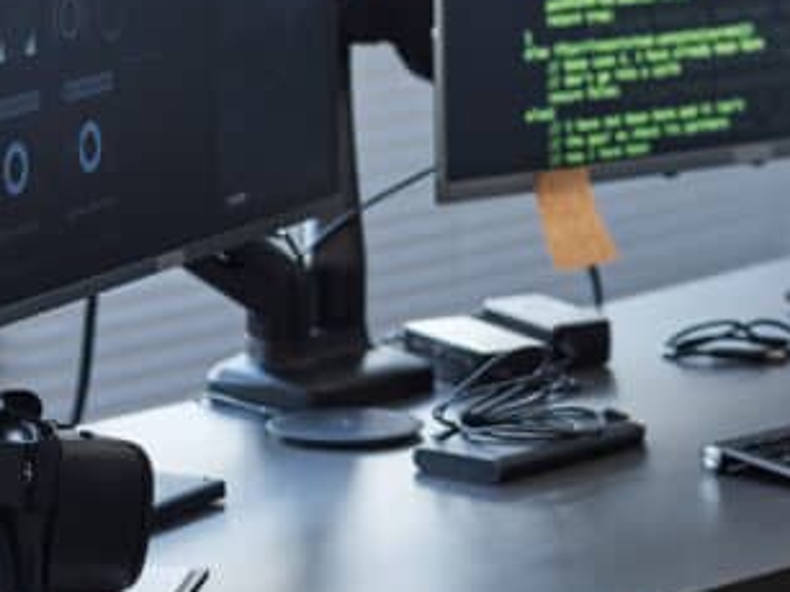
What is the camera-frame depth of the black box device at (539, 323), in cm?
258.2
